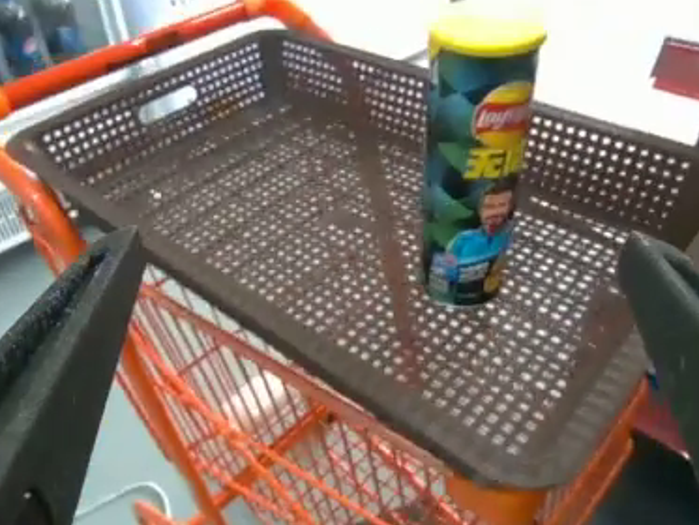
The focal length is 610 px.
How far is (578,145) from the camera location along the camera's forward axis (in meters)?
0.532

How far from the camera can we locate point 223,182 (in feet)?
1.927

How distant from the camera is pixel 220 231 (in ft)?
1.775

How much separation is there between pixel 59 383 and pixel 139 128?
56.5 cm

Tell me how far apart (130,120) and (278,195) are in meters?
0.168

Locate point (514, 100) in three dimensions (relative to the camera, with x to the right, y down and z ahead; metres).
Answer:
(0.094, -0.091, 0.355)

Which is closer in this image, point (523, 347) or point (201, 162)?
point (523, 347)

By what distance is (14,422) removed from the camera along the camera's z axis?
0.079 meters

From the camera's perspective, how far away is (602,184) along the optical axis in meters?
0.529

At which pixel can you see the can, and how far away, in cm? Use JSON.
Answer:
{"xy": [486, 154], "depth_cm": 37.8}

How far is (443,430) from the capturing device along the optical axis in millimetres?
323

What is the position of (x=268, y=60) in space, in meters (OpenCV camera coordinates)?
(-0.084, -0.211, 0.655)

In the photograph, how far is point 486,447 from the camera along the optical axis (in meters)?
0.315

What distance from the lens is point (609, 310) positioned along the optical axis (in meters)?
0.458

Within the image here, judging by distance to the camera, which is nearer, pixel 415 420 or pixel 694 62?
pixel 415 420

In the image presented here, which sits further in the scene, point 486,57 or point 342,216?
point 342,216

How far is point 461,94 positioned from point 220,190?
0.293m

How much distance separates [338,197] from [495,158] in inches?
8.24
